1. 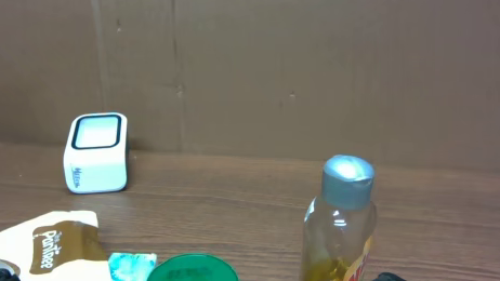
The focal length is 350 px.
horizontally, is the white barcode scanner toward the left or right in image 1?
left
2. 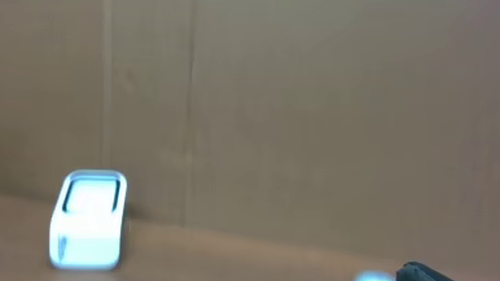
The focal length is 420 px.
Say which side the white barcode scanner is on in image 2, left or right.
left
